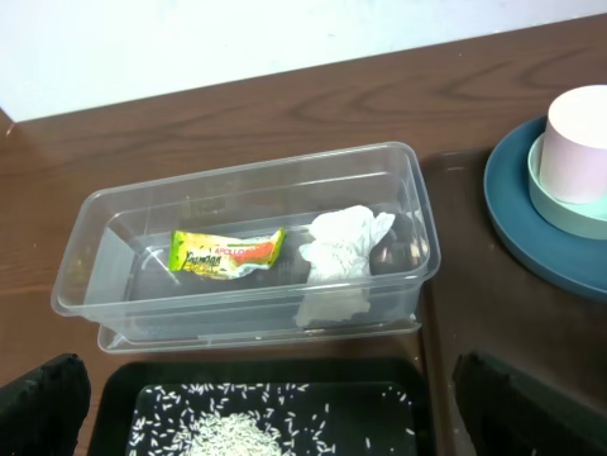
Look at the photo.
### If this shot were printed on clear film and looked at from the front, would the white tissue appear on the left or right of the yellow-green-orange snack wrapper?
Right.

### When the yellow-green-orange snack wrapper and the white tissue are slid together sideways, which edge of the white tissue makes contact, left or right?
Left.

